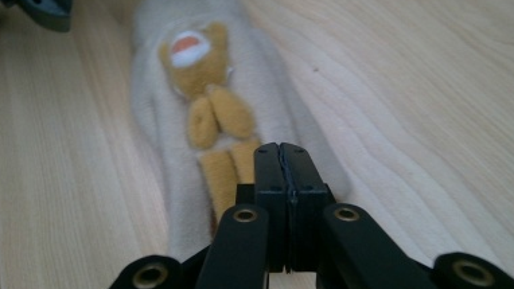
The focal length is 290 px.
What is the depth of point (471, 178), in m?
0.161
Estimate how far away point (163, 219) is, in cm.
17.2
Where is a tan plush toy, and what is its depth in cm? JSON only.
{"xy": [194, 55], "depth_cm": 14.7}
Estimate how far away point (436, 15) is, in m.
0.212
